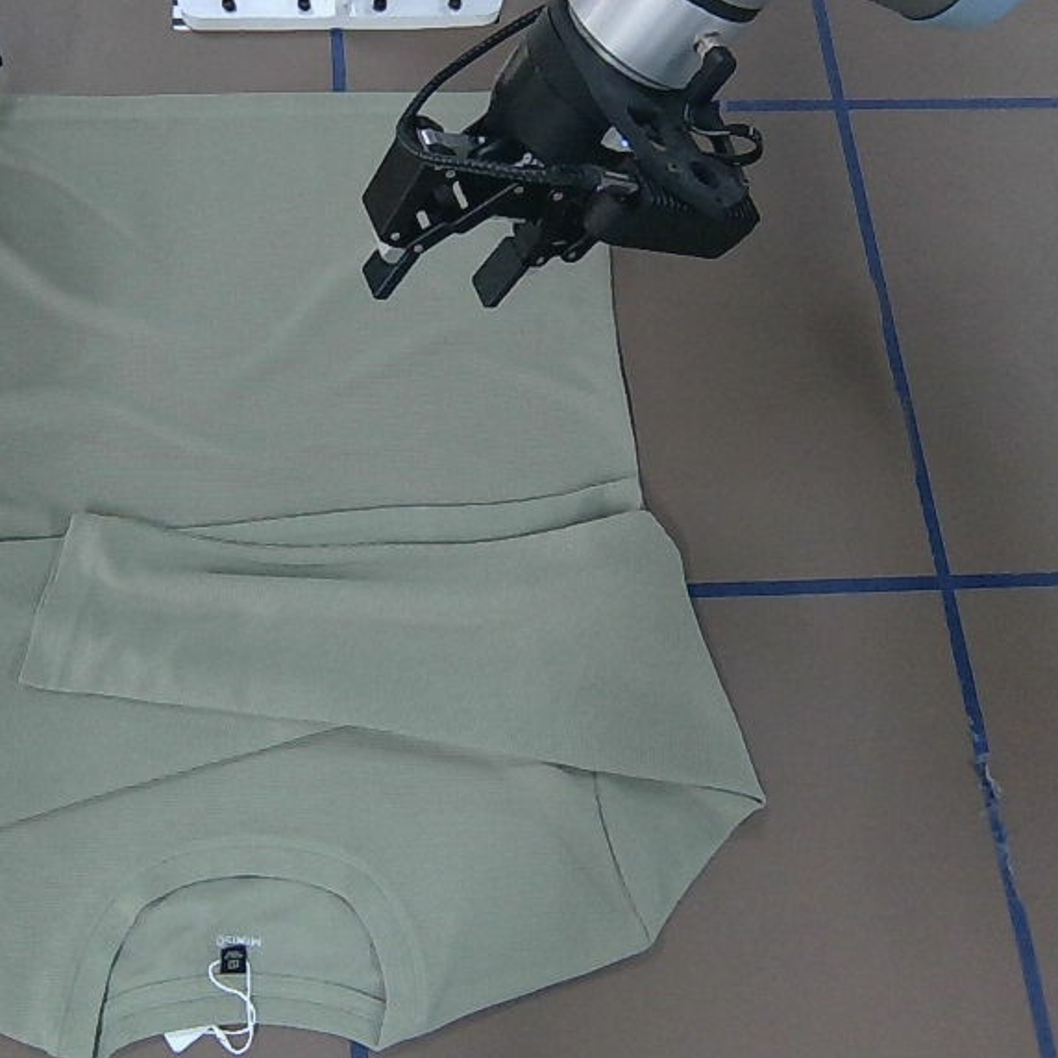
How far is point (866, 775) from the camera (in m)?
0.802
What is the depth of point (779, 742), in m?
0.810
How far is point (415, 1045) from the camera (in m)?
0.723
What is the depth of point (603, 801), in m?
0.770
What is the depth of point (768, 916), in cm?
76.2
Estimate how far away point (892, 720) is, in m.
0.815
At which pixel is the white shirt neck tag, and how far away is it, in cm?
(235, 1042), 72.3 cm
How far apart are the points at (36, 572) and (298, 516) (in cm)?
17.2
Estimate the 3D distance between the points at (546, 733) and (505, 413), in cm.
22.4
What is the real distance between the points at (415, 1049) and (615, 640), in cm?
26.8
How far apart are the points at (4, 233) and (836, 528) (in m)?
0.628
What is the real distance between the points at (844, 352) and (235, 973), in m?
0.586
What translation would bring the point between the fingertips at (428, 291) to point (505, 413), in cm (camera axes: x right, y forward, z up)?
5.3, 19.7, -6.3
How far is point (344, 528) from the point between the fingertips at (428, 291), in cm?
21.6
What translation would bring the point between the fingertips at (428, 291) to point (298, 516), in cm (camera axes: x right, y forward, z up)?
-8.7, 16.0, -13.2
